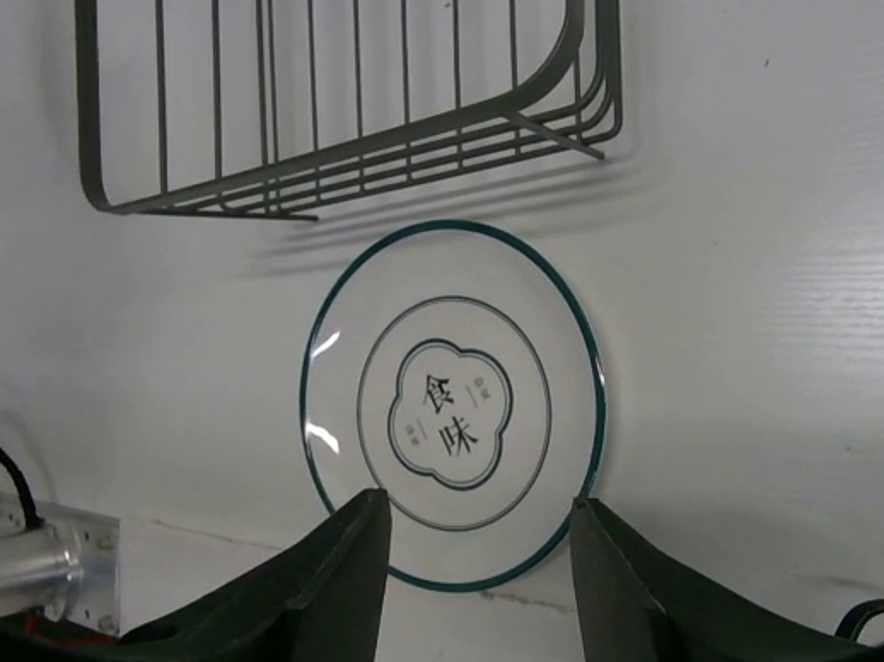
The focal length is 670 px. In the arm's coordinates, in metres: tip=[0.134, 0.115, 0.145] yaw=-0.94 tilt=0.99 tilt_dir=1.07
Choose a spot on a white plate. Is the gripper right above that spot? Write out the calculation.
White plate: at (453, 376)
Spot straight below the gripper: (679, 464)
Offset right in the picture ≈ -0.109 m
Offset up in the picture ≈ 0.040 m
Picture right, in the arm's axes = (cos(yaw), sin(yaw)) = (cos(-0.94), sin(-0.94)) = (0.590, -0.808)
Picture up, in the arm's axes = (-sin(yaw), cos(yaw)) = (0.808, 0.590)
Move = offset right · picture right + offset up · picture up = -0.109 · (0.590, -0.808) + 0.040 · (0.808, 0.590) = (-0.032, 0.112) m
Target = tip + move = (0.134, 0.115) + (-0.032, 0.112) = (0.102, 0.227) m
Length of the move = √((-0.032)² + 0.112²) = 0.116 m
Lined up (within 0.02 m)? 0.116 ≥ 0.02, so no
